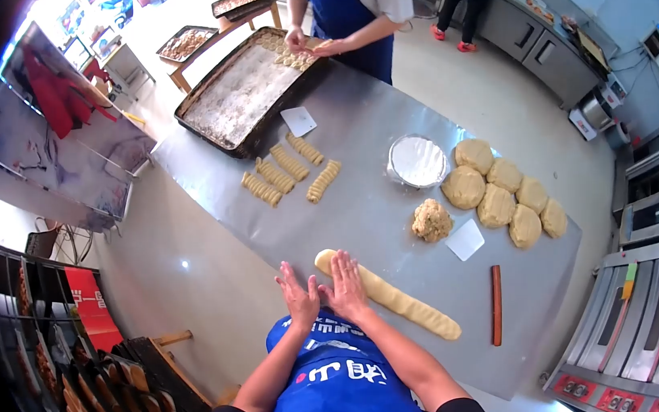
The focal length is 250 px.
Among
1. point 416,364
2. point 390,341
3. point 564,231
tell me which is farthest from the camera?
point 564,231

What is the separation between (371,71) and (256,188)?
25.94 inches

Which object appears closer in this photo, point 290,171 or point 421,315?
point 421,315

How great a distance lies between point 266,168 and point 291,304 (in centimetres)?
43.8

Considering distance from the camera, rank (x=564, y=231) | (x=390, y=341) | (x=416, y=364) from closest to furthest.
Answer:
(x=416, y=364) → (x=390, y=341) → (x=564, y=231)

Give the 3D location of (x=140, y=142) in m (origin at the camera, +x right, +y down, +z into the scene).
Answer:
(-1.575, -0.531, 1.578)

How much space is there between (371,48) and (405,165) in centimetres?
52.8

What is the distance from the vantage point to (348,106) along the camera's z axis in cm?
92.0

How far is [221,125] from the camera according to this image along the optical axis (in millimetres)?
830

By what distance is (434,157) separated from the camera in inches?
30.41

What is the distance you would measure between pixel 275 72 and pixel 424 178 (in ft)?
2.316

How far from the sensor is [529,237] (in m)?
0.644

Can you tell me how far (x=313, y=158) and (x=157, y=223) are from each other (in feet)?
5.275

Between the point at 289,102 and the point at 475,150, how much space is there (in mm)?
689

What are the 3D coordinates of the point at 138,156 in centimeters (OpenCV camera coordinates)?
(-166.5, -43.7, 165.4)

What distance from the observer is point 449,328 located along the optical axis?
0.604 metres

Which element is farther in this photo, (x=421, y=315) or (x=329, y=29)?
(x=329, y=29)

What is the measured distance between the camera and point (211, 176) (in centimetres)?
82.3

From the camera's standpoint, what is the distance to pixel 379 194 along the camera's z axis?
2.529 feet

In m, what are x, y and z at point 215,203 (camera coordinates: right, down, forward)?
(-0.390, -0.011, 0.792)

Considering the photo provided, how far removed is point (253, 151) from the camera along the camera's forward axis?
2.793 feet

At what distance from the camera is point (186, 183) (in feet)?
2.697

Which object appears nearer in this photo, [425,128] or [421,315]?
[421,315]
